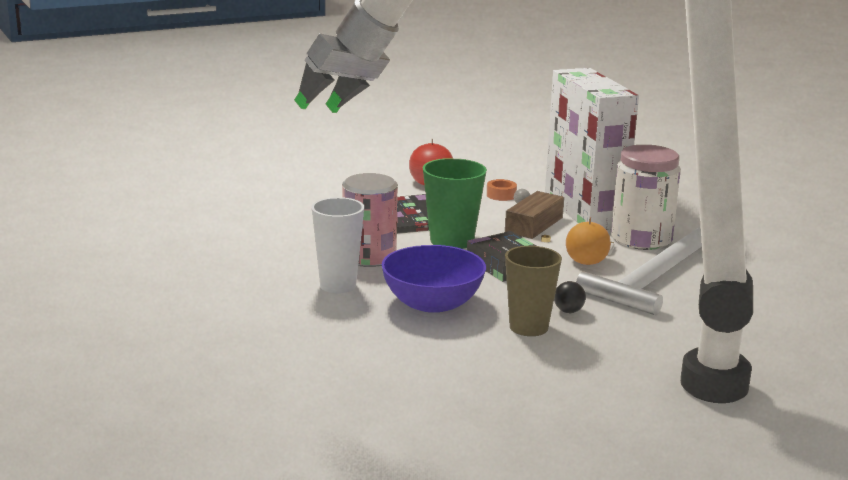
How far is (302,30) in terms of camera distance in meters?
2.862

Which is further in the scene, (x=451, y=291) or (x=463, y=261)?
(x=463, y=261)

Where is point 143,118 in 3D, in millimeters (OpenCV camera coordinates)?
(-515, -223, 2173)

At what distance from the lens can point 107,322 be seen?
55.75 inches

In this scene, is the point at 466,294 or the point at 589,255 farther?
the point at 589,255

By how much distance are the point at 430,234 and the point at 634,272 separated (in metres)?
0.298

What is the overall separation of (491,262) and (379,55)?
40.5 centimetres

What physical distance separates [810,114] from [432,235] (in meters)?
1.014

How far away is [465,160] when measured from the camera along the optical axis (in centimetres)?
166.8

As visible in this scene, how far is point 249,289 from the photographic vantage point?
151.1cm

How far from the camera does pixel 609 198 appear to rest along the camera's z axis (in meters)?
1.707

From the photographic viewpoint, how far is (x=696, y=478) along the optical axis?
114.3cm

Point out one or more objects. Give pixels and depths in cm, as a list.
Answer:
- jar [646,196]: 162.5 cm
- hammer [641,277]: 152.1 cm

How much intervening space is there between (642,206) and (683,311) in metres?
0.203

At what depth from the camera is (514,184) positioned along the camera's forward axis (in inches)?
72.44

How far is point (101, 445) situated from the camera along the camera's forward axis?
117.1 centimetres

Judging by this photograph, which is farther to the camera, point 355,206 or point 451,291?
point 355,206

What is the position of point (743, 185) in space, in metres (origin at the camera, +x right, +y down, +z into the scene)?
(0.517, -0.088, 1.918)
